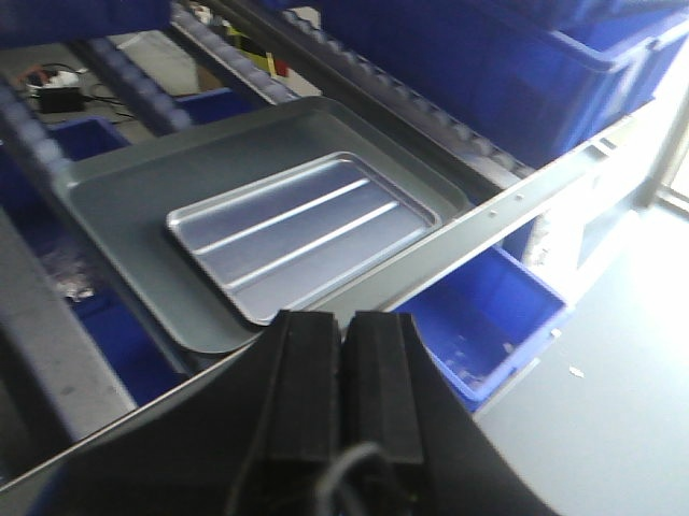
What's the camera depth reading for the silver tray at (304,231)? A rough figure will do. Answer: 49 centimeters.
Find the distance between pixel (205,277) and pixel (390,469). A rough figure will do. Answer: 36 centimeters.
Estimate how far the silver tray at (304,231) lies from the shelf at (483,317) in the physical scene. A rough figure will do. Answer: 77 centimeters.
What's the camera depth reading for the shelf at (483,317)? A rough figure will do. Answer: 115 centimeters.
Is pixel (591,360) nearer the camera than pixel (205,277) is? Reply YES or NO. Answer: NO.
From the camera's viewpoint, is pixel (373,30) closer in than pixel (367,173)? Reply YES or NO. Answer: NO.
